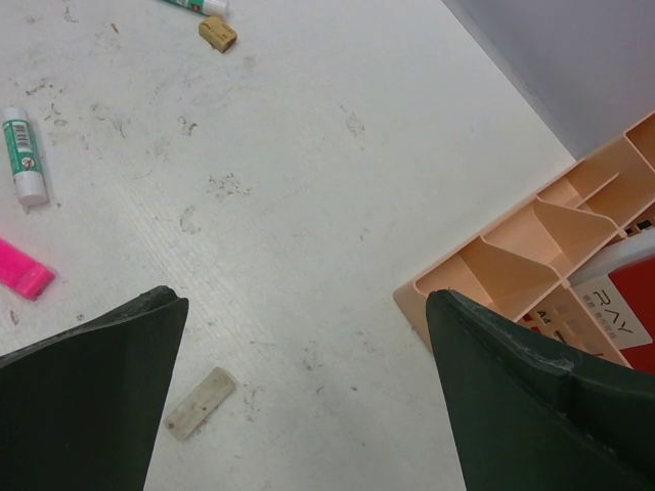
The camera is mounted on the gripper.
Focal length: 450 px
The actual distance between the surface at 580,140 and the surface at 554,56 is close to 10.0 centimeters.
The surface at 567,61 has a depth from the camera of 49.4 centimeters.
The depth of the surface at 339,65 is 46.4 centimeters.
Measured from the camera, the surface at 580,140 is 51.9 centimeters away.
